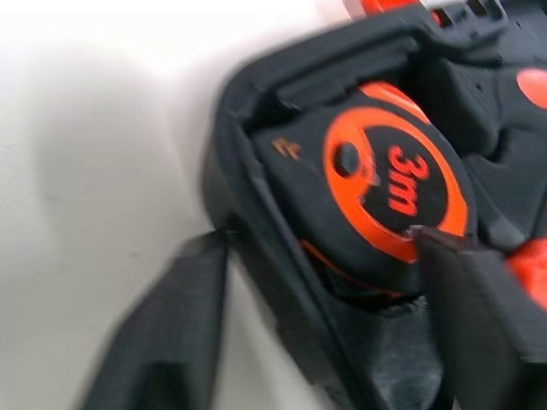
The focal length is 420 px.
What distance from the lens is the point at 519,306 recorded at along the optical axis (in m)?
0.07

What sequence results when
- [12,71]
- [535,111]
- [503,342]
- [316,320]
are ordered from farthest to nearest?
[535,111] > [12,71] > [316,320] > [503,342]

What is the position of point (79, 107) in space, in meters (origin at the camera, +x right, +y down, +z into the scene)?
(-0.054, -0.027, 0.120)

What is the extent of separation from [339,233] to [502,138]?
3.11 inches

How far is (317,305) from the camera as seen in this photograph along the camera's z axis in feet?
0.31

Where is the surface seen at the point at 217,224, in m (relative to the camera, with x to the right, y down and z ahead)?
(-0.014, 0.005, 0.112)

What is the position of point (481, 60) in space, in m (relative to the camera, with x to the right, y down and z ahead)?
(0.074, -0.052, 0.149)

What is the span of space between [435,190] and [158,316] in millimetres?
82

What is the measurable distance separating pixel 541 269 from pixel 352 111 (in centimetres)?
7.3

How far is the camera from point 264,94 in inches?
4.06

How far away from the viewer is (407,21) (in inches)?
5.28

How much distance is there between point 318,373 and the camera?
103mm

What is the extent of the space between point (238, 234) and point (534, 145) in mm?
109

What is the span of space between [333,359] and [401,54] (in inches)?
3.87

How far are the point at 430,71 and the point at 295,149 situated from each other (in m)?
0.07

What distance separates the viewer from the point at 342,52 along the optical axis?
0.400ft

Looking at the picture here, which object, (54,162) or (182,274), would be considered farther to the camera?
(54,162)

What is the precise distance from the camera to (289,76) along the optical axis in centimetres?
10.9

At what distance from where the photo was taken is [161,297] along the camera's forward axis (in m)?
0.07

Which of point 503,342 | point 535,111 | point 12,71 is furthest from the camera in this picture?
point 535,111

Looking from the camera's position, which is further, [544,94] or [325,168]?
[544,94]

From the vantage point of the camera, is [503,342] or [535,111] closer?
[503,342]

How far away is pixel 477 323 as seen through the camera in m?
0.07
